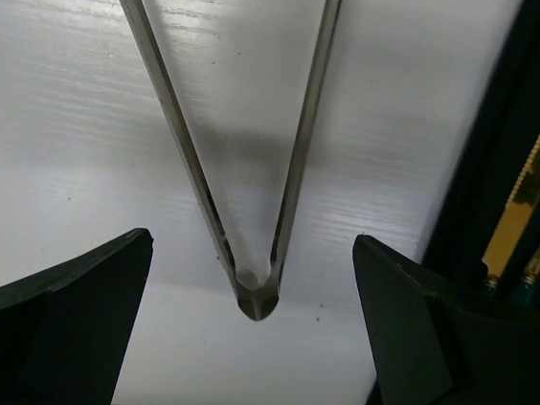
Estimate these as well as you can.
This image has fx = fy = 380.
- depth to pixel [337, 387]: 0.243 meters
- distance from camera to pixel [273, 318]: 0.219 meters
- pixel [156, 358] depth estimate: 0.227 meters
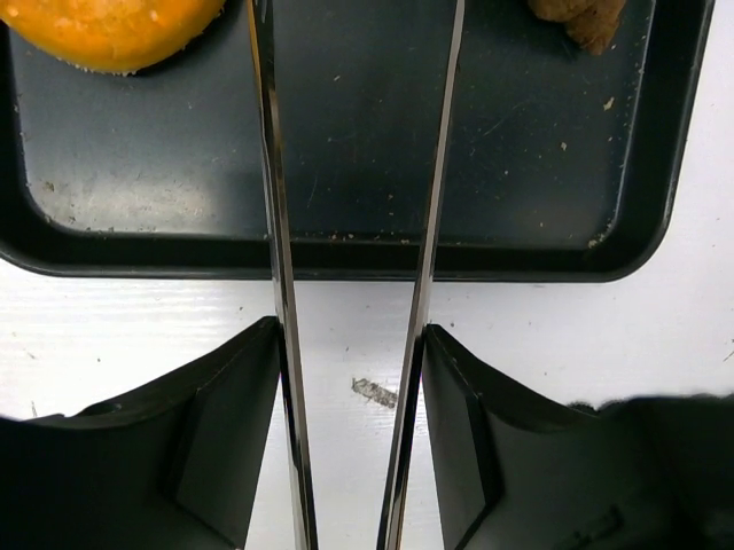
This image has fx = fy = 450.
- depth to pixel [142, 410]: 0.074 meters
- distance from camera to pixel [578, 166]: 0.253 meters
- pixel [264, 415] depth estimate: 0.129 meters
